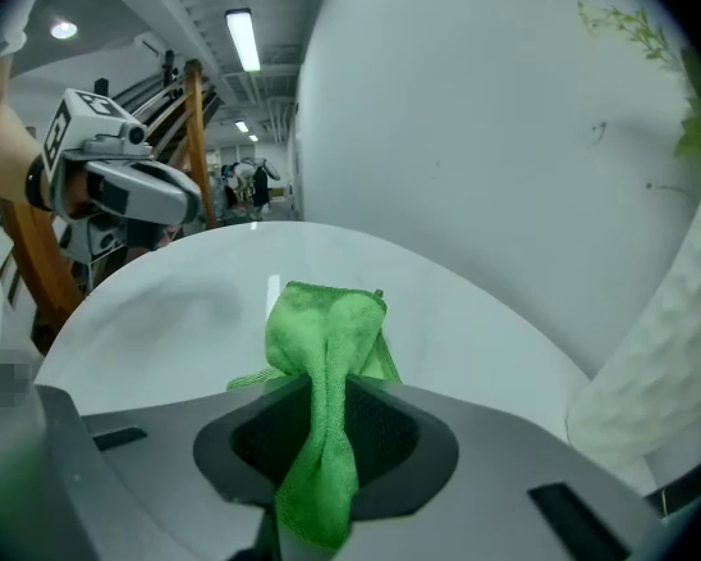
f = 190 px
Q1. What's the distance from my viewpoint to the green cloth at (321,383)?
A1. 4.0 in

Q2. Please report the distance between the lens and the spot at pixel (322,217).
A2. 50.6 in

Q3. which one is more distant the spot at pixel (367,168) or the spot at pixel (450,191)
A3. the spot at pixel (367,168)

Q4. What's the distance between the green cloth at (321,383) and the spot at pixel (376,406)?
A4. 1.5 in

Q5. Estimate how far from the lens the spot at pixel (413,311) is.
A5. 7.3 in

